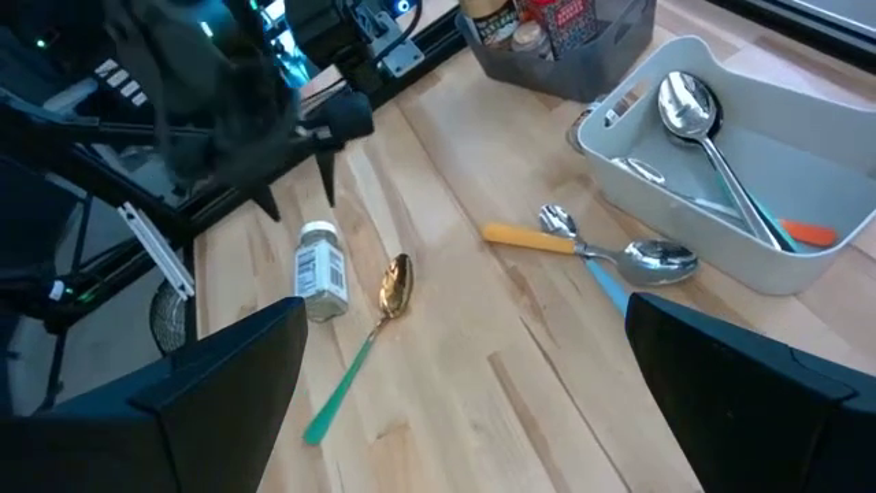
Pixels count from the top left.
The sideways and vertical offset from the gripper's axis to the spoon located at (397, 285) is 0.050 m left and 0.140 m down.
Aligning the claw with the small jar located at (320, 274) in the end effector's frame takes 0.134 m left and 0.141 m down.
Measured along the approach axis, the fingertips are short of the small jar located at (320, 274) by 0.335 m.
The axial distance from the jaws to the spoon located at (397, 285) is 0.306 m.
